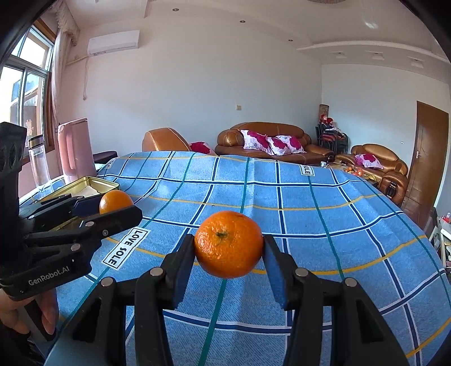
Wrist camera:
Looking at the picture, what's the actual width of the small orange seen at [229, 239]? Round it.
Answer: roughly 4 cm
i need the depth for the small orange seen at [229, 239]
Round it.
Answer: 10 cm from the camera.
